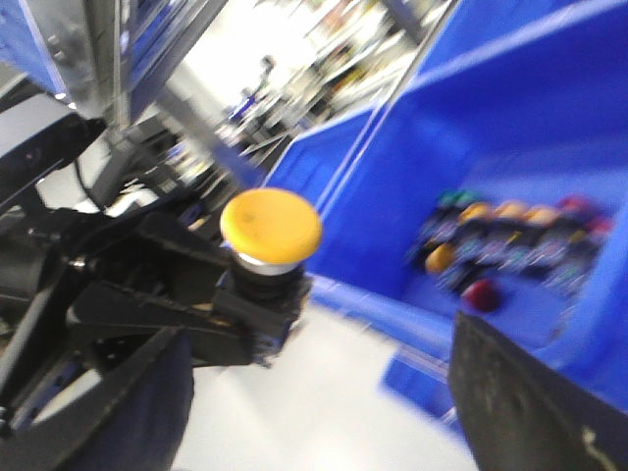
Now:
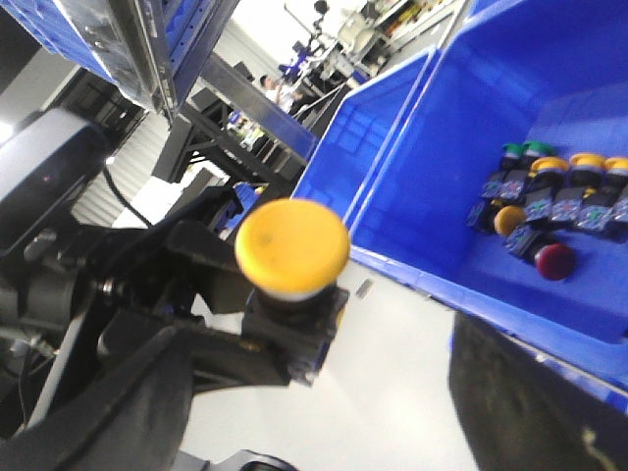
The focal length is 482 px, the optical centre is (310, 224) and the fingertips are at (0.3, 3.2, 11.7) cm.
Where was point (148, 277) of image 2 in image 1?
[114, 262]
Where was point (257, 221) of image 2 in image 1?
[241, 202]
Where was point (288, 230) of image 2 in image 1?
[269, 211]
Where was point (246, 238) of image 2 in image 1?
[231, 216]
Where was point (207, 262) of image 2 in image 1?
[177, 249]
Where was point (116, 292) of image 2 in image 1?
[88, 268]
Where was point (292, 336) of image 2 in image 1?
[261, 313]
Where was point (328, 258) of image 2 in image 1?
[304, 237]
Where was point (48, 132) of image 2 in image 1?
[31, 113]
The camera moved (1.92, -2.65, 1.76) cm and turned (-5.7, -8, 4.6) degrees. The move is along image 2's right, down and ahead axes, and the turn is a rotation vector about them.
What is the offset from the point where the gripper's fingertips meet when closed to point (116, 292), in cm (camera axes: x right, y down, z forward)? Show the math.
In image 1: (88, 268)
Lens distortion: small
With the camera's turn undone = (88, 268) rotated by (5.7, 8, -4.6) degrees = (168, 233)
Parallax in y = 233 - 292 = -59 px
Pixels from centre = 233 - 224 = 9 px
Depth = (focal length · move down - pixels from centre · move ahead) / parallax = (482 · (-2.65) - 9 · 1.76) / (-59) = (-1277.3 - 15.84) / (-59) = -1293.14 / (-59) = 21.9 cm
Right of the camera = (x - centre x) · depth / focal length = (116 - 310) · 21.9 / 482 = -8.8 cm
Down from the camera = (y - centre y) · depth / focal length = (292 - 224) · 21.9 / 482 = 3.1 cm
From the fingertips = (right, down, depth) - fingertips = (-8.8, 3.1, 21.9) - (0.3, 3.2, 11.7) = (-9.1, -0.1, 10.2) cm
Would closing now pinch that exact spot? no
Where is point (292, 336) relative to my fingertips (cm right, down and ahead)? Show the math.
In image 1: (261, 313)
Lens distortion: small
With the camera's turn undone = (261, 313) rotated by (5.7, 8, -4.6) degrees = (334, 265)
Parallax in y = 265 - 336 = -71 px
Pixels from centre = 265 - 224 = 41 px
Depth = (focal length · move down - pixels from centre · move ahead) / parallax = (482 · (-2.65) - 41 · 1.76) / (-71) = (-1277.3 - 72.16) / (-71) = -1349.46 / (-71) = 19.0 cm
Right of the camera = (x - centre x) · depth / focal length = (292 - 310) · 19.0 / 482 = -0.7 cm
Down from the camera = (y - centre y) · depth / focal length = (336 - 224) · 19.0 / 482 = 4.4 cm
From the fingertips = (right, down, depth) - fingertips = (-0.7, 4.4, 19.0) - (0.3, 3.2, 11.7) = (-1.0, 1.2, 7.3) cm
Would closing now pinch that exact spot? no
